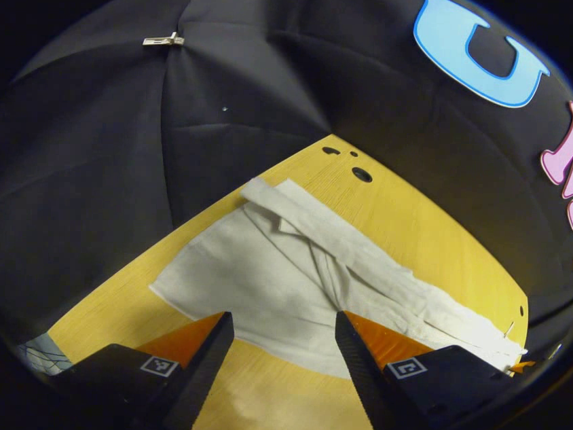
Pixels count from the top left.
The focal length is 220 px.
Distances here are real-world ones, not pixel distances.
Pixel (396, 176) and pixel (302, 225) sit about four hundred seventy-eight millimetres from each other.
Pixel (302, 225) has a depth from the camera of two hundred eighty-one millimetres.
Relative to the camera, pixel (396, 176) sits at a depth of six hundred two millimetres.
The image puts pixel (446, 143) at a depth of four hundred four millimetres.
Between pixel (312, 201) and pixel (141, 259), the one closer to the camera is pixel (141, 259).
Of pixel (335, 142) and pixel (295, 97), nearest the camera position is pixel (295, 97).
